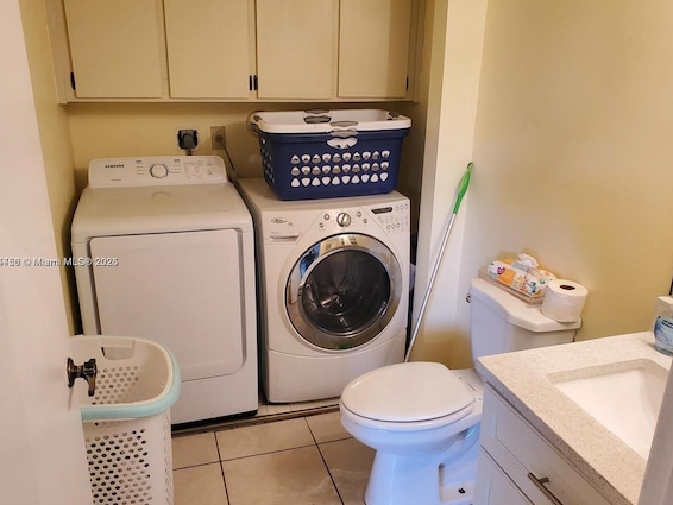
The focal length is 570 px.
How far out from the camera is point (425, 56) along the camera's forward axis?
2.59 meters

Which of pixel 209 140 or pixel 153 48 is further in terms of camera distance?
pixel 209 140

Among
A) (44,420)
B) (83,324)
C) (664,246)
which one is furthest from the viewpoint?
(83,324)

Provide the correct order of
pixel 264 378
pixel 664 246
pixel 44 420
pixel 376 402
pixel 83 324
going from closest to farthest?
pixel 44 420 < pixel 664 246 < pixel 376 402 < pixel 83 324 < pixel 264 378

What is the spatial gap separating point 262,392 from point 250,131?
1.19m

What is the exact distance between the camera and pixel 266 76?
2439 mm

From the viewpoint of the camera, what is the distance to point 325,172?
2316 millimetres

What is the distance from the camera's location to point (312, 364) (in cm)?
243

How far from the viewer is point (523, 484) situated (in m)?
1.17

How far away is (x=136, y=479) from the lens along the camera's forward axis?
1641 millimetres

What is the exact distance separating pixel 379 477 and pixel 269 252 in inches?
36.1

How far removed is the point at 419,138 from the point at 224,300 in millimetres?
1280

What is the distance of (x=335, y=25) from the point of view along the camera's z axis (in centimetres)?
245

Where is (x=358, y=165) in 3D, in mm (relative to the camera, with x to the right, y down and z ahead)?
(92, -360, 2355)

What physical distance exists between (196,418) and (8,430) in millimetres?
1682

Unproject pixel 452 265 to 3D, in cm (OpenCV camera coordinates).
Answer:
(50, 6, 243)

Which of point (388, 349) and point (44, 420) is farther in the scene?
point (388, 349)

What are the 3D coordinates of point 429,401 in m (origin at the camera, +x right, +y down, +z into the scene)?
(0.29, 0.46, 1.75)

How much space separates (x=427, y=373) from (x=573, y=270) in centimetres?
58

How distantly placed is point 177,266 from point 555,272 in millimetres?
1329

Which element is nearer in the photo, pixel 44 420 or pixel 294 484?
pixel 44 420

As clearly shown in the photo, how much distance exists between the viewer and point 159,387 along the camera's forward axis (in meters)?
1.75

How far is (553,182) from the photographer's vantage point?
1848 millimetres
